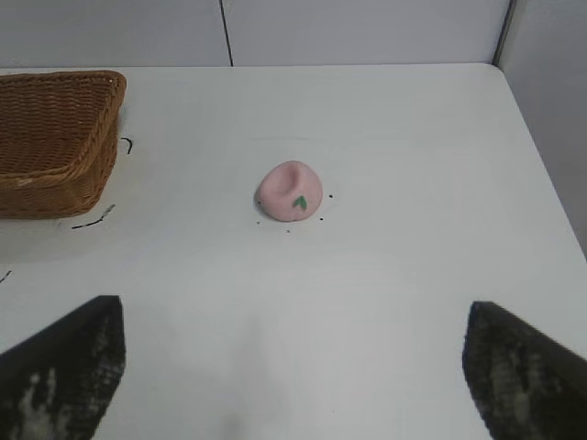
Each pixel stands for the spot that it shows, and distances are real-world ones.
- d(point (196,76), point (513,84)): 45.0 cm.
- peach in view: Yes.
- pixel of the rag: Rag not found.
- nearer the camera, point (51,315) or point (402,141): Point (51,315).
